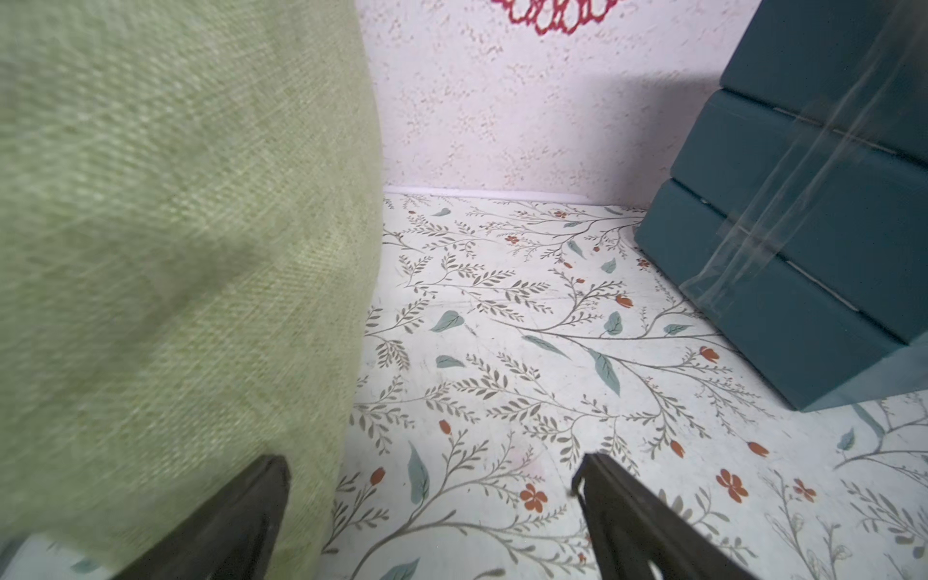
I need to move sideways to line up with the pillow near (176, 250), and the move is 62 millimetres to the left.
The lateral correction needed for the drawer near (813, 250) is to the right.
Projected onto the approach axis, the distance from the fingertips to the pillow near (176, 250) comes to 9 millimetres.
In the pointing direction, the distance still to close between the jaws and the drawer near (813, 250) is 150 millimetres.
